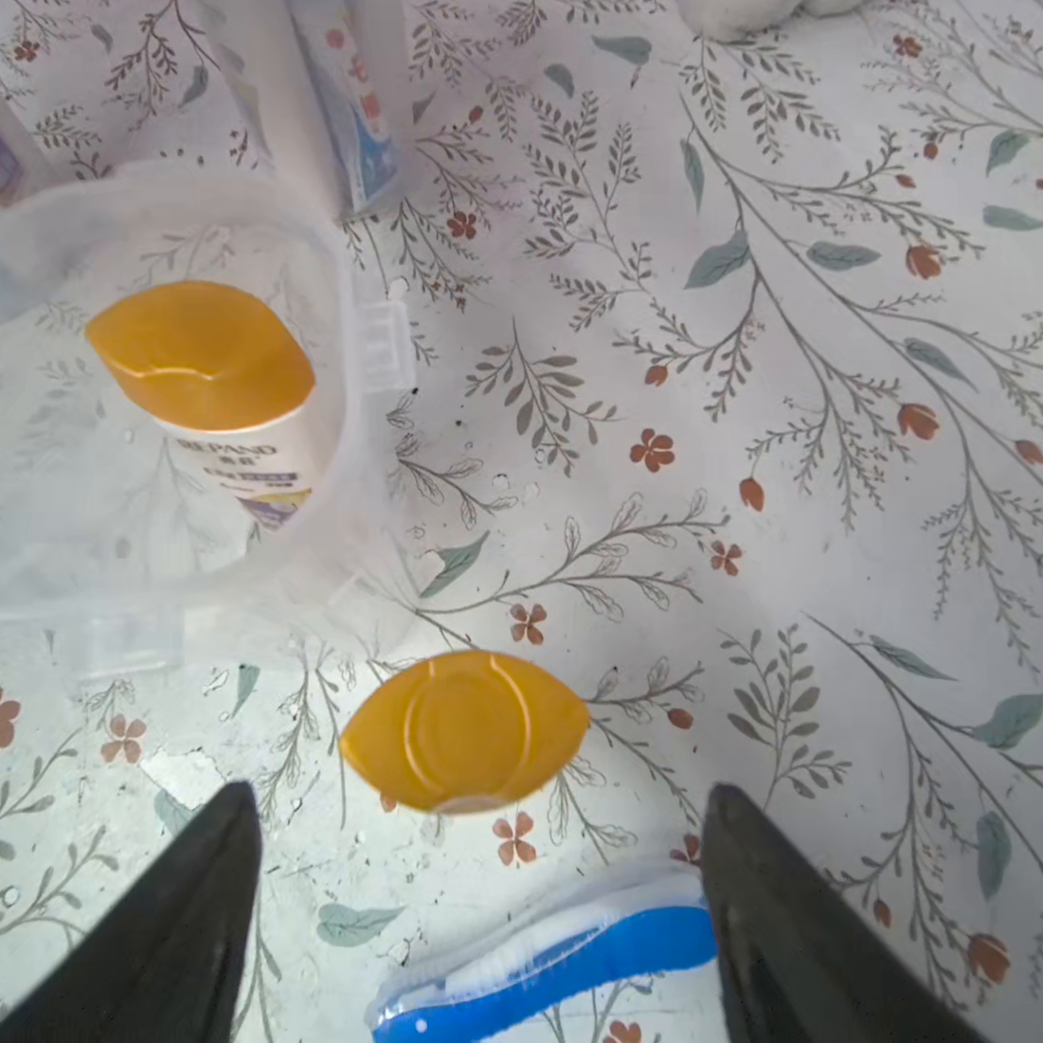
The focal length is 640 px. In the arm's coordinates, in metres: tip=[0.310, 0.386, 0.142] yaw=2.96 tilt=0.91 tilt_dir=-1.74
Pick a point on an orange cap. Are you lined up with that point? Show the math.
Orange cap: pixel (465, 732)
Where the gripper would land if lowered vertically: (484, 823)
Offset right in the image ≈ -0.003 m
Offset up in the image ≈ 0.013 m
Image right, in the arm's axes = (cos(yaw), sin(yaw)) = (cos(2.96), sin(2.96)) = (-0.984, 0.181)
Image up, in the arm's axes = (-sin(yaw), cos(yaw)) = (-0.181, -0.984)
Move = offset right × image right + offset up × image up = -0.003 × (-0.984, 0.181) + 0.013 × (-0.181, -0.984) = (0.001, -0.013) m
Goal = tip + move = (0.310, 0.386) + (0.001, -0.013) = (0.311, 0.373) m
Distance to move = √(0.001² + (-0.013)²) = 0.013 m
Lined up (within 0.02 m)? 0.013 < 0.02, so yes
